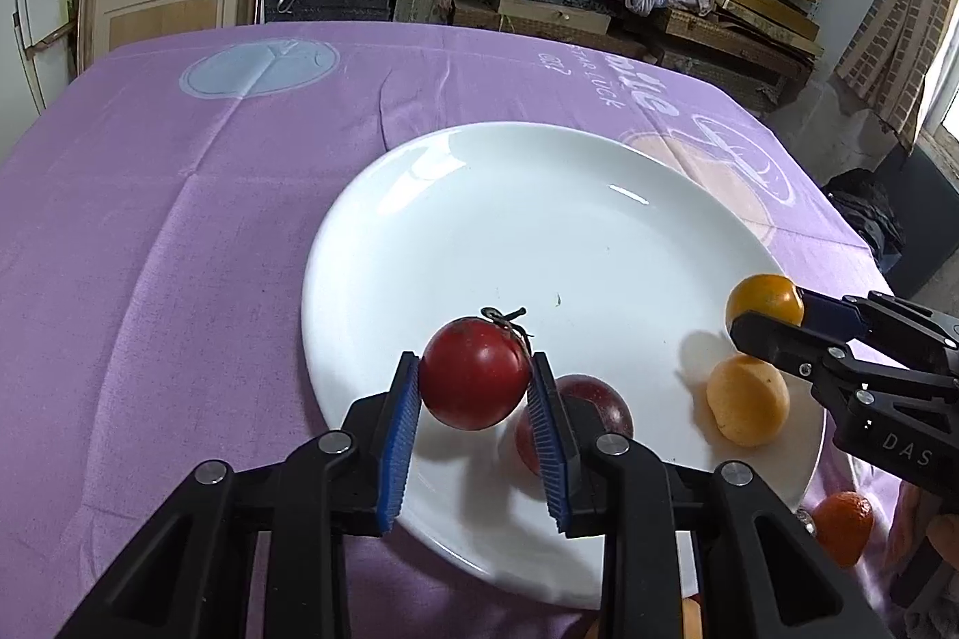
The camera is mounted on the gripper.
**Which side of the orange fruit at <767, 293>, right or left in the camera view, faces away from the red tomato at <474, 367>?**
Right.

**If a card slides sideways across the lens and the red tomato at <474, 367> is still visible after the speckled yellow fruit at <748, 391> is hidden, which side did the card come from, right or left?**
Right.

**If you stood in front of the camera facing into its lens, which hand would be on the side of the orange fruit at <767, 293>: right or left?**
Left.

**For the quickest grab of the speckled yellow fruit at <748, 391>, should the gripper parked at the right or left edge of the picture be used?**
Right.

